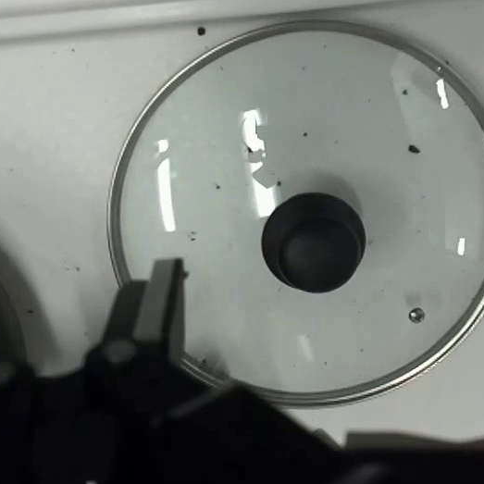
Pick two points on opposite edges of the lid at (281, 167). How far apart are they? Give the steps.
Actual size ≈ 24.6 cm
Edge pixels: (197, 59), (432, 363)
Size in pixels = √((432 - 197)² + (363 - 59)²) = 384 px
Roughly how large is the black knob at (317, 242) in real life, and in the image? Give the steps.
Actual size ≈ 5.7 cm
Edge pixels: (262, 242), (365, 242)
Size in pixels = 365 - 262 = 103 px
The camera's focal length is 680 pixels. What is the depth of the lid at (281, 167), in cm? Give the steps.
Distance = focal length × actual size / size in pixels = 680 × 24.6 / 384 = 43.6 cm
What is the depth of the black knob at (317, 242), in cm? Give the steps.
Distance = focal length × actual size / size in pixels = 680 × 5.7 / 103 = 37.6 cm
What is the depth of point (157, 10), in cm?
38.4
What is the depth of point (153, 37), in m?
0.39
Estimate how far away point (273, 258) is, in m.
0.38
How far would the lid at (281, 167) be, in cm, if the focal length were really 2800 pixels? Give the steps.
Distance = focal length × actual size / size in pixels = 2800 × 24.6 / 384 = 179.4 cm
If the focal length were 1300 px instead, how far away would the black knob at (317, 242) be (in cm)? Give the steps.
Distance = focal length × actual size / size in pixels = 1300 × 5.7 / 103 = 71.9 cm
